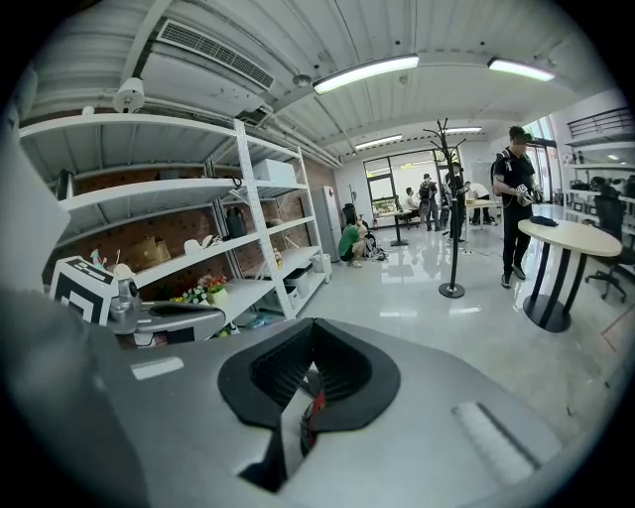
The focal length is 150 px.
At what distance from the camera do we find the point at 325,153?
334.5cm

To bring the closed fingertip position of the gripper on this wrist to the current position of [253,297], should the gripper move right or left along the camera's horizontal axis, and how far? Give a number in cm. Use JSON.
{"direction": "left", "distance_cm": 45.6}

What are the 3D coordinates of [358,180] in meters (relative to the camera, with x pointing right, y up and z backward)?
(1.384, 2.492, -4.761)

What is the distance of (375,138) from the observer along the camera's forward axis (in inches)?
137.47

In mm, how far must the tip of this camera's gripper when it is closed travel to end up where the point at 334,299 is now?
1741

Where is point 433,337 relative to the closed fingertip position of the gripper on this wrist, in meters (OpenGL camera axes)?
(0.876, -0.592, -0.777)

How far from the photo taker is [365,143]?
3.103 meters

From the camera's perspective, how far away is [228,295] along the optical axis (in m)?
1.064

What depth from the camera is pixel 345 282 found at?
6.859 feet

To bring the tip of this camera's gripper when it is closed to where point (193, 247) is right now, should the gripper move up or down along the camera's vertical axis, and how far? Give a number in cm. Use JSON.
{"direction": "up", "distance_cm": 8.3}

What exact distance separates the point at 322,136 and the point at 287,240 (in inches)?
109.76

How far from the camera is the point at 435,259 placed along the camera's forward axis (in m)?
2.030

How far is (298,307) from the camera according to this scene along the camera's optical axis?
4.772ft

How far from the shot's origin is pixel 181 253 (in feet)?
3.455

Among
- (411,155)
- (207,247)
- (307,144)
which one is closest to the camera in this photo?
(207,247)

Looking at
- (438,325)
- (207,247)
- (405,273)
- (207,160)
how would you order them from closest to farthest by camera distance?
(207,247) → (438,325) → (207,160) → (405,273)

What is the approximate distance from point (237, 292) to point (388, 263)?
2.200 metres

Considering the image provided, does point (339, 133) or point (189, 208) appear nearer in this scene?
point (189, 208)

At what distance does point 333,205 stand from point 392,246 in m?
1.553

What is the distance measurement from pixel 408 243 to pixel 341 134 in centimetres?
298.0

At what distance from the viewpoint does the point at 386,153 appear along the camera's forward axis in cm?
420.6

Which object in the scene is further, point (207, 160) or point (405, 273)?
point (405, 273)

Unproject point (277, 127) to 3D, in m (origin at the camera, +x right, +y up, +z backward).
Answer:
(-0.646, 1.980, -1.926)

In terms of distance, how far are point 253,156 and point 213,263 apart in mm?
1188

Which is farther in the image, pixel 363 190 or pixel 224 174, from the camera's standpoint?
pixel 363 190

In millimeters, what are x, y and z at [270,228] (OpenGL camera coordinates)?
(-397, 199, -1203)

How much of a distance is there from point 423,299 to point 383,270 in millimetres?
856
